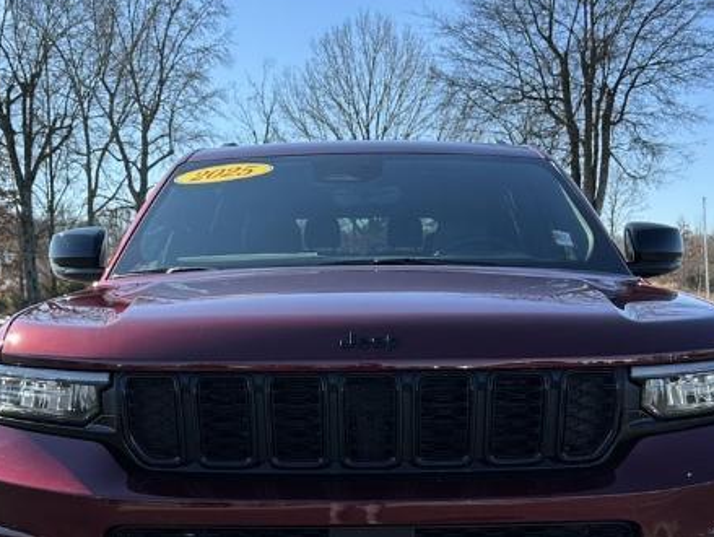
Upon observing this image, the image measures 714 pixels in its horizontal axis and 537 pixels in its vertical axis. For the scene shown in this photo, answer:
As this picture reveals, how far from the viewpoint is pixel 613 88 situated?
2651 centimetres

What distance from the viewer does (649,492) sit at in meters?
1.97

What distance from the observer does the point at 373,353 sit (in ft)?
6.65

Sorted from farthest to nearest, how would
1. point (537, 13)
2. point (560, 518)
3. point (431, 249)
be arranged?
point (537, 13) > point (431, 249) > point (560, 518)

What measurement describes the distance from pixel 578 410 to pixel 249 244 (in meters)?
1.58

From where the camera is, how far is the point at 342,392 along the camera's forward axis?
1998 mm

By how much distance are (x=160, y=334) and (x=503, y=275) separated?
1050 millimetres

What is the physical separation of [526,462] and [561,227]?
5.21 feet

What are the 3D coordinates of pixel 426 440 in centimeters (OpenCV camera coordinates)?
(14, 35, 202)

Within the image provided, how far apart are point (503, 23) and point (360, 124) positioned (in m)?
13.5

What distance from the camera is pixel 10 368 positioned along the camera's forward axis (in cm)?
220

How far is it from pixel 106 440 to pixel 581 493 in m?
0.96

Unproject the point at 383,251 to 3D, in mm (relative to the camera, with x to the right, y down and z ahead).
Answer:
(84, -50, 3301)

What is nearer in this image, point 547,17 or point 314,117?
point 547,17

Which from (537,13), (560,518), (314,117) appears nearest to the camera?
(560,518)

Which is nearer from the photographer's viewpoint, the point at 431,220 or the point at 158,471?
the point at 158,471

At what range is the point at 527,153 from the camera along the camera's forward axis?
4.10 metres

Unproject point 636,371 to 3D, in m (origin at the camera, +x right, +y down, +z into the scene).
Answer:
(0.58, 0.21, 2.09)

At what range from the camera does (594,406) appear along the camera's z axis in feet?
6.79

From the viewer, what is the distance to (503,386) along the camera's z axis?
6.68 feet

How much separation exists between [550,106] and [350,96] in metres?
14.4

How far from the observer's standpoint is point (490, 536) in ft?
6.35
